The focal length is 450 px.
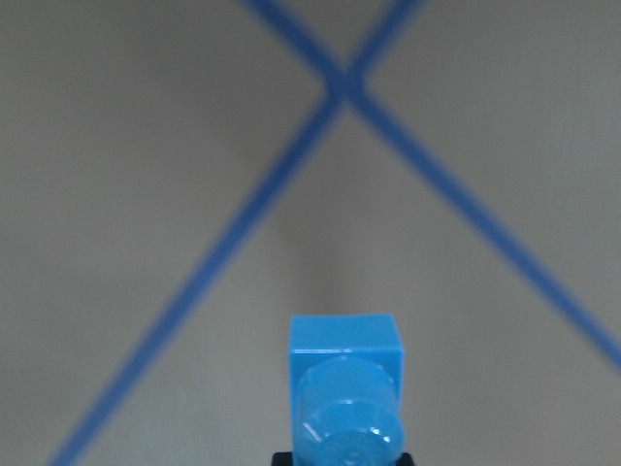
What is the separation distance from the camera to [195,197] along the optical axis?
207mm

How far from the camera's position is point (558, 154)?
9.11 inches

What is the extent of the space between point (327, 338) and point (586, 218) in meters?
0.17

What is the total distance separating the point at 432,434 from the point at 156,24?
25.1 cm

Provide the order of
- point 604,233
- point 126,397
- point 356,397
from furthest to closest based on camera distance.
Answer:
point 604,233 → point 126,397 → point 356,397

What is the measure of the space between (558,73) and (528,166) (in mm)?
47

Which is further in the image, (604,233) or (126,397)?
(604,233)

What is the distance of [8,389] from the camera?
21.6cm

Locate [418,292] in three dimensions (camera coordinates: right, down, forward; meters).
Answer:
(0.056, 0.030, 0.234)

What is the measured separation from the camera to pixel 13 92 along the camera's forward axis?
19.2 cm

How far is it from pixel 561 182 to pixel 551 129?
28 millimetres

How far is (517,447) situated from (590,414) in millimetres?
49

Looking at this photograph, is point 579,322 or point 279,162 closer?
point 279,162

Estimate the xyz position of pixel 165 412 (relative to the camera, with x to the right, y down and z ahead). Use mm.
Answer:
(-73, 89, 228)

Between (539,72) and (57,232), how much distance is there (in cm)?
24.0

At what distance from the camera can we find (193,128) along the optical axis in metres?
0.20

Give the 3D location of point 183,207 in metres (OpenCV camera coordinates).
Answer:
(-0.058, -0.013, 0.207)

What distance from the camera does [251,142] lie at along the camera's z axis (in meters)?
0.21

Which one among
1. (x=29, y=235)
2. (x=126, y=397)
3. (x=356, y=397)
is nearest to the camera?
(x=356, y=397)

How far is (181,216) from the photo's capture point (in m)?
0.21

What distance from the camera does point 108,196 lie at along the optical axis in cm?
20.3

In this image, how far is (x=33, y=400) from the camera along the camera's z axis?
0.720ft

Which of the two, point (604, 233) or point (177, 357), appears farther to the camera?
point (604, 233)
